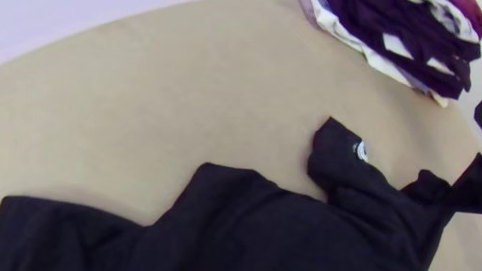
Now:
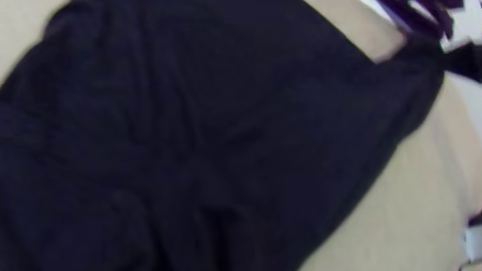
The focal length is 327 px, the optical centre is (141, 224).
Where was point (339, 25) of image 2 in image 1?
[361, 120]
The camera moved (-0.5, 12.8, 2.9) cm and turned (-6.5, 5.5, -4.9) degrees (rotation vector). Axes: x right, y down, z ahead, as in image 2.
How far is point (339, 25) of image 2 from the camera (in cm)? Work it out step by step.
In image 1: (361, 120)
Lens distortion: too large to triangulate
Estimated depth ~ 34.3 cm
